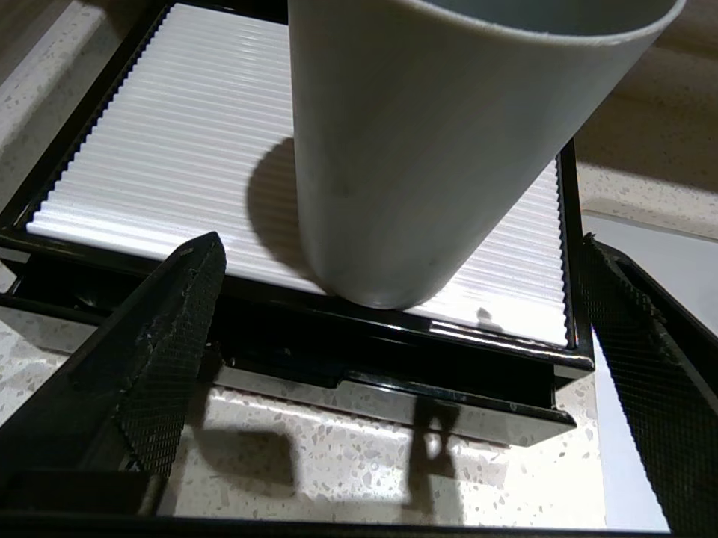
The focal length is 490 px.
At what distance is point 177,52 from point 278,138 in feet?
0.23

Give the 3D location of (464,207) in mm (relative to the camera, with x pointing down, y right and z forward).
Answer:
(-14, 25, 115)

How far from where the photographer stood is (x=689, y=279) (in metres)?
0.34

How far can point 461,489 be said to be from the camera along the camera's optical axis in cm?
20.6

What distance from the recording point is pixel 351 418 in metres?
0.21

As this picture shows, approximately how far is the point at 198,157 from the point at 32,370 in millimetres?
118

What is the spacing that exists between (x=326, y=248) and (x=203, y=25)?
0.515 ft

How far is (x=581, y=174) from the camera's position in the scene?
1.030 ft

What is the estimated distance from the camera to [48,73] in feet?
0.80

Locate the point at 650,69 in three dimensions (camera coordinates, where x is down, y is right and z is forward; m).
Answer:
(-0.139, 0.203, 0.336)

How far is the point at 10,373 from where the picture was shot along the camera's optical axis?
0.21 meters

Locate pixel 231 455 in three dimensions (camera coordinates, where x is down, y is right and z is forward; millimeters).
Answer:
(77, -53, 200)

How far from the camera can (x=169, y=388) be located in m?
0.09

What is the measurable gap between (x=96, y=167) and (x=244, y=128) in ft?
0.19

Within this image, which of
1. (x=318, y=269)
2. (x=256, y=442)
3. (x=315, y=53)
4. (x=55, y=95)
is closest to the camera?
(x=315, y=53)

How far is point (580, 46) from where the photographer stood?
74mm

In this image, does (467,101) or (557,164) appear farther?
(557,164)

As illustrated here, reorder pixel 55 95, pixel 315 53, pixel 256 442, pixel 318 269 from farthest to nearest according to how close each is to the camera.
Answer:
pixel 55 95 → pixel 256 442 → pixel 318 269 → pixel 315 53

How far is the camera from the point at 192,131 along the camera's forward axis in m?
0.20

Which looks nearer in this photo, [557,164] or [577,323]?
[577,323]

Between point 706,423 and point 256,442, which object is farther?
point 256,442

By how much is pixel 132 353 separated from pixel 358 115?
0.195 ft

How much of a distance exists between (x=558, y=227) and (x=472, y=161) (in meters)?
0.12
